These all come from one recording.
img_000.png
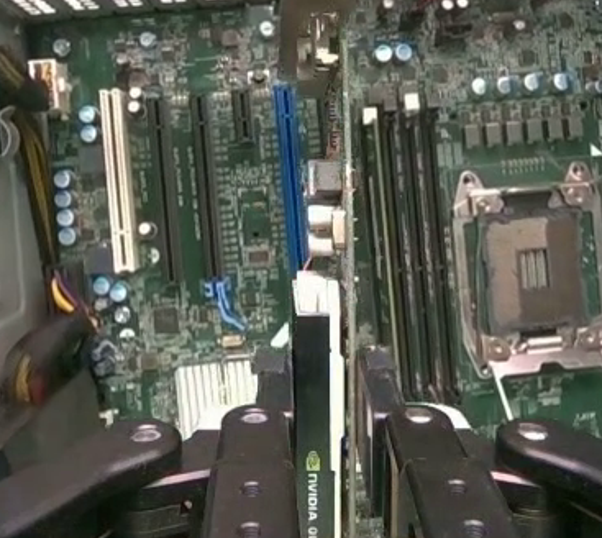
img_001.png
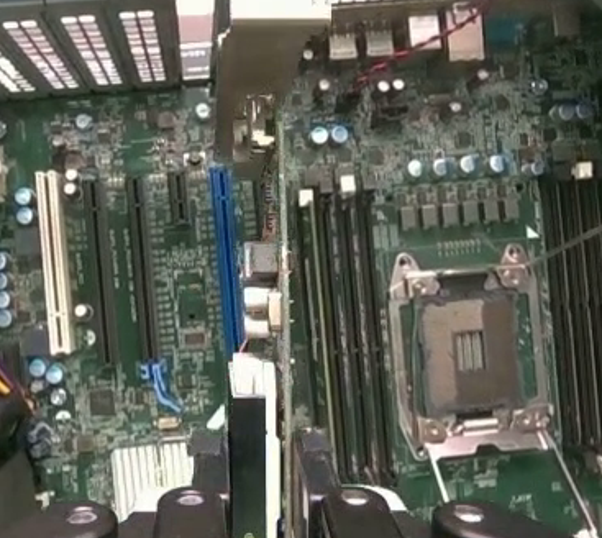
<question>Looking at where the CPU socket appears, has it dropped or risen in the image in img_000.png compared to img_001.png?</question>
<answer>Risen.</answer>
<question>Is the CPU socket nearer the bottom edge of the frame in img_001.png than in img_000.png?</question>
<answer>Yes.</answer>
